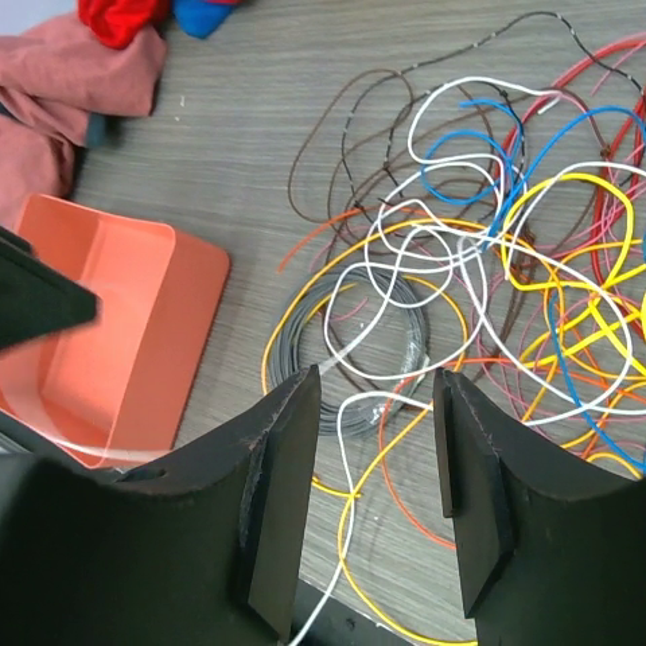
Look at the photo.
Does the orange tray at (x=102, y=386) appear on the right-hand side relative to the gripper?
no

